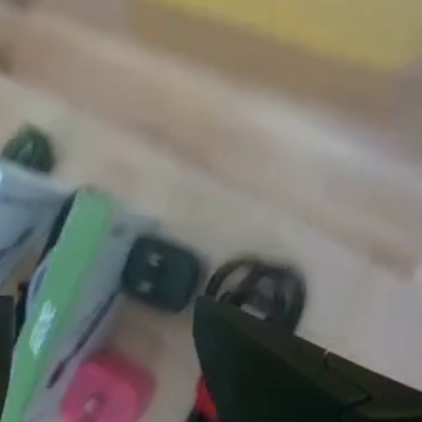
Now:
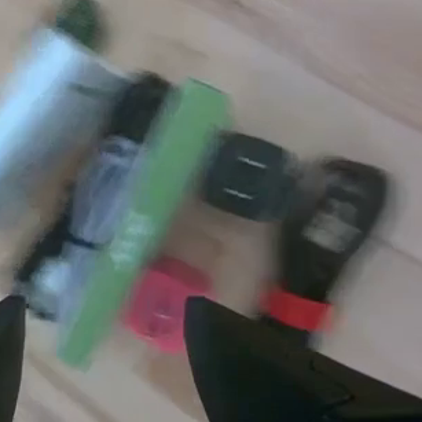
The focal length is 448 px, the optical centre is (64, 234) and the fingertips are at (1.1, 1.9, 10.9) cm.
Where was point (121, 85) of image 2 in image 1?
[59, 200]
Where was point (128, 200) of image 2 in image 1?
[43, 291]
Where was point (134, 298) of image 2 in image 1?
[69, 390]
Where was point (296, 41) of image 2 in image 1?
[210, 163]
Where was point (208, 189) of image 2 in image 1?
[129, 283]
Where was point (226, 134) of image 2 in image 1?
[144, 236]
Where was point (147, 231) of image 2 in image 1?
[53, 318]
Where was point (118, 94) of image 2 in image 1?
[58, 207]
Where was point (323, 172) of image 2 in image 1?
[236, 267]
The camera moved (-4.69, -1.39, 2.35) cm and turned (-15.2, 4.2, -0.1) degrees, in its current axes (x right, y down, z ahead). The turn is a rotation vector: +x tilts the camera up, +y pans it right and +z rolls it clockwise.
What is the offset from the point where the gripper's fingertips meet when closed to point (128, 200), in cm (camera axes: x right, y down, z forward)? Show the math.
Same point in image 1: (43, 291)
Lens distortion: small
Without the rotation = (43, 291) rotated by (15.2, -4.2, 0.1) degrees = (10, 171)
Disparity in x = 10 - 128 = -118 px
Pixels from centre = 10 - 64 = -54 px
Depth = (focal length * move right - pixels from centre * move ahead) / disparity = (448 * (-4.69) - (-54) * 2.35) / (-118) = (-2101.12 - (-126.9)) / (-118) = -1974.22 / (-118) = 16.7 cm
Right of the camera = (x - centre x) * depth / focal length = (128 - 64) * 16.7 / 448 = 2.4 cm
Down from the camera = (y - centre y) * depth / focal length = (200 - 234) * 16.7 / 448 = -1.3 cm
Offset = (right, down, depth) - fingertips = (2.4, -1.3, 16.7) - (1.1, 1.9, 10.9) = (1.3, -3.2, 5.8) cm
Between the fingers? no
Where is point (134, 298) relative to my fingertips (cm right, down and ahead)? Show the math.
Same point in image 1: (69, 390)
Lens distortion: small
Without the rotation = (69, 390) rotated by (15.2, -4.2, 0.1) degrees = (36, 265)
Disparity in x = 36 - 134 = -98 px
Pixels from centre = 36 - 64 = -28 px
Depth = (focal length * move right - pixels from centre * move ahead) / disparity = (448 * (-4.69) - (-28) * 2.35) / (-98) = (-2101.12 - (-65.8)) / (-98) = -2035.32 / (-98) = 20.8 cm
Right of the camera = (x - centre x) * depth / focal length = (134 - 64) * 20.8 / 448 = 3.2 cm
Down from the camera = (y - centre y) * depth / focal length = (298 - 234) * 20.8 / 448 = 3.0 cm
Offset = (right, down, depth) - fingertips = (3.2, 3.0, 20.8) - (1.1, 1.9, 10.9) = (2.1, 1.1, 9.9) cm
Between the fingers? no
